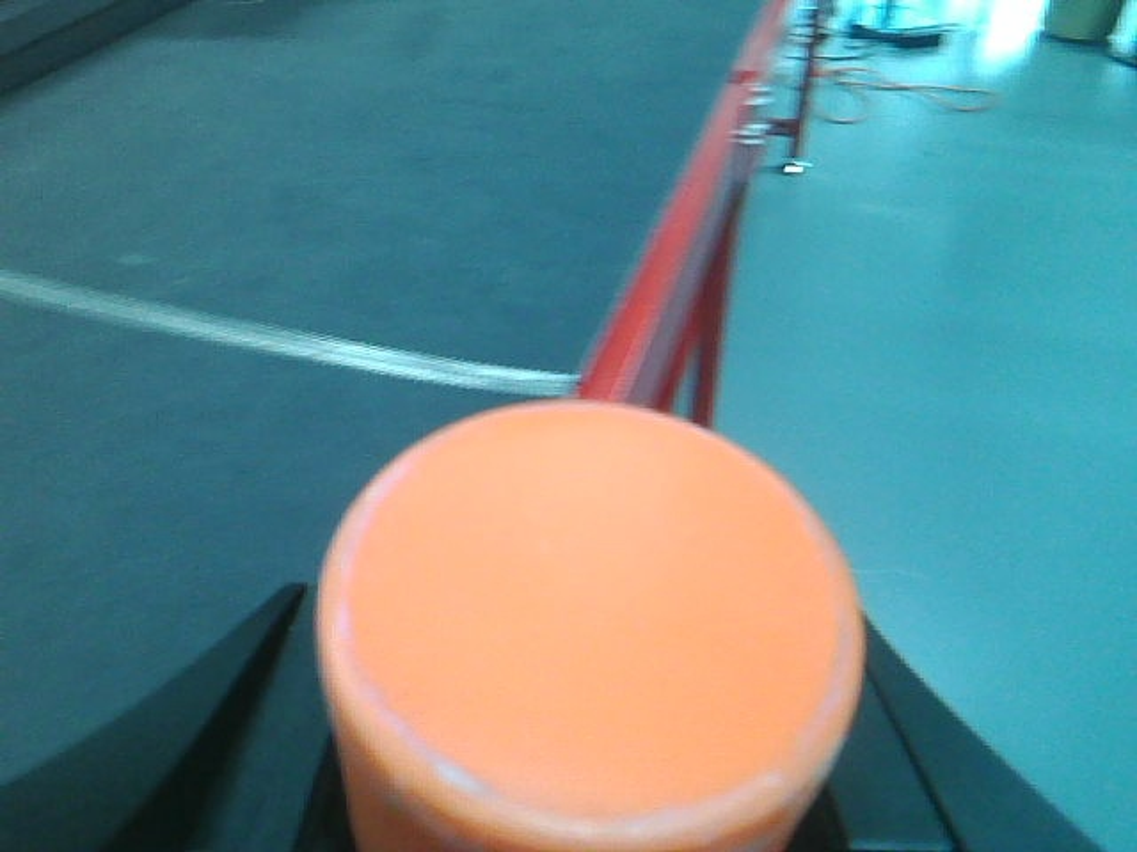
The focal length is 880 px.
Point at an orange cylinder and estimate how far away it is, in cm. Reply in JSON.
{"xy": [587, 588], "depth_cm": 8.0}
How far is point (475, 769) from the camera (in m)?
0.07
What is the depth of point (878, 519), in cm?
175.1
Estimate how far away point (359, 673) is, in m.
0.07
